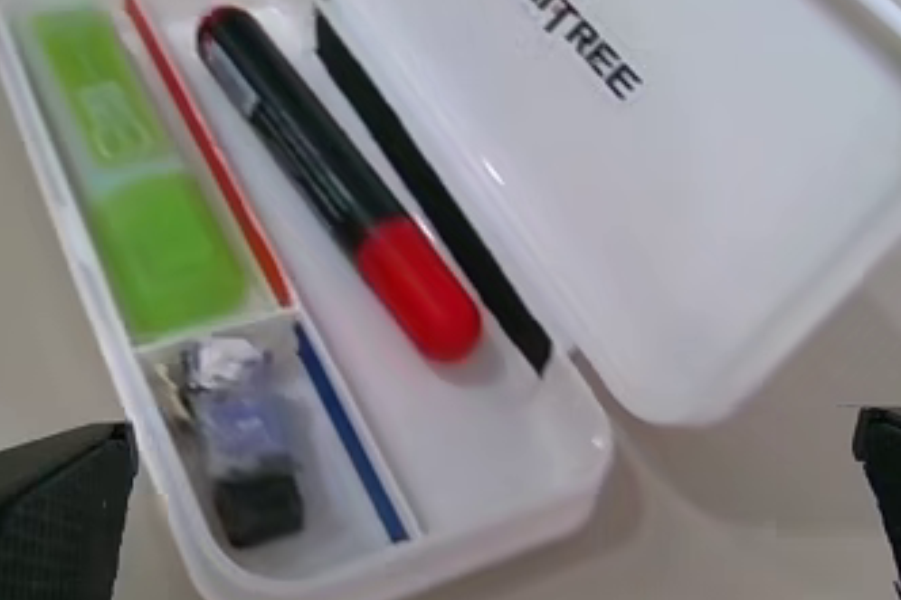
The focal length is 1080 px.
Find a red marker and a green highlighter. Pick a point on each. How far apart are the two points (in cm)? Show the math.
Red marker: pixel (394, 256), depth ≈ 25.0 cm
Green highlighter: pixel (172, 267), depth ≈ 24.4 cm
Difference across the image ≈ 5.1 cm
Depth difference = 25.0 − 24.4 = 0.6 cm
Distance = √(difference across the image² + depth difference²) = √(5.1² + 0.6²) = 5.1 cm
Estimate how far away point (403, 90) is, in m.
0.293
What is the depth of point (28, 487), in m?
0.078
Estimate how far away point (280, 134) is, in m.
0.278
